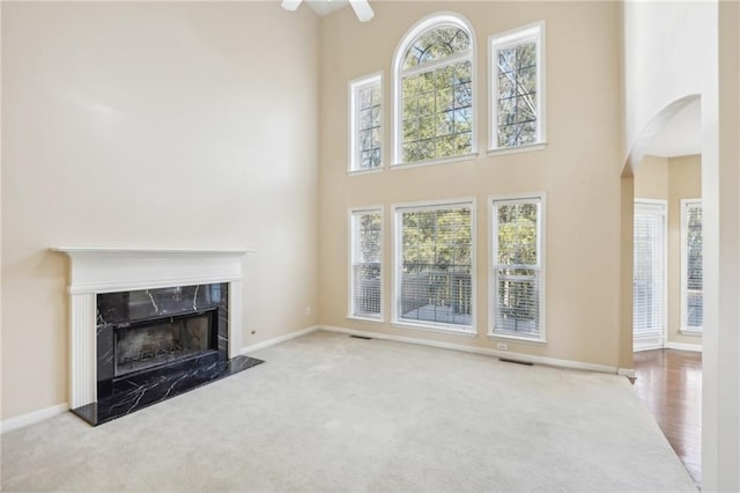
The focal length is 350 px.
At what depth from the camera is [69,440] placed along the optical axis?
2555mm

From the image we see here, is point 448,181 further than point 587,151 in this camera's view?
Yes

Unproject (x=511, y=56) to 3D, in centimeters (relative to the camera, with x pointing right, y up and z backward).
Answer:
(188, 253, -461)

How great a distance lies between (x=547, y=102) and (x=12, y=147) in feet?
17.5

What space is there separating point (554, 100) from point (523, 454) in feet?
12.8

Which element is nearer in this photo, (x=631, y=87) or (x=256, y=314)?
(x=631, y=87)

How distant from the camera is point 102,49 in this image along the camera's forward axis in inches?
129

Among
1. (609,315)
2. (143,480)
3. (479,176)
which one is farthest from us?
(479,176)

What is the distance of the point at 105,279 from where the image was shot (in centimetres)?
326

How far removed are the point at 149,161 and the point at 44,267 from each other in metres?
1.37

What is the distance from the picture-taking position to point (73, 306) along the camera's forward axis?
9.96 feet

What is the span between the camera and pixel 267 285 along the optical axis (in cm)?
508

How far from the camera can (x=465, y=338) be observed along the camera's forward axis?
4.77 metres

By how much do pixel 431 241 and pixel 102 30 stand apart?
437 cm

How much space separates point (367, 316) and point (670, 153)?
501 centimetres

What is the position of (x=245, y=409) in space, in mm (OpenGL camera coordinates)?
(-1084, -1417, -3029)

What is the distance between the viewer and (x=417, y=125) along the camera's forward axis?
17.5 ft

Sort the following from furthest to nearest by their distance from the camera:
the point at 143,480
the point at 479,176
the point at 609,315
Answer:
the point at 479,176 > the point at 609,315 > the point at 143,480

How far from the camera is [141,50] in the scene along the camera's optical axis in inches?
141

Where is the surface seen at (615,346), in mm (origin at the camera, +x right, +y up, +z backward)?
(2768, -1127, -3912)

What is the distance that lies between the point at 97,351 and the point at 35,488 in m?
1.36

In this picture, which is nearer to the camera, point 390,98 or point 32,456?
point 32,456

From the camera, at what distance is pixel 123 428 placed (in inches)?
106
